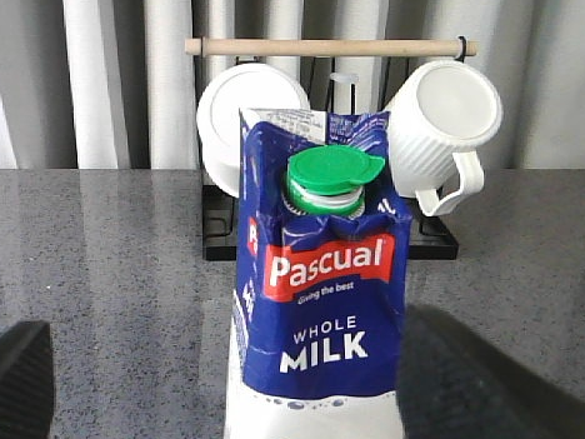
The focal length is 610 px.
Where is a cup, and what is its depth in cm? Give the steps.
Pixel: (444, 109)
Opposite edges: (440, 62), (451, 210)
Span in the image = sqrt((451 - 440)**2 + (210 - 62)**2) = 148 px
True span ~ 11.5 cm
Depth = focal length * true span / span in the image = 610 * 11.5 / 148 = 47.4 cm
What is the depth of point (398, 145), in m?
0.48
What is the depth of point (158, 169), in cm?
70.3
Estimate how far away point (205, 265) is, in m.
0.52
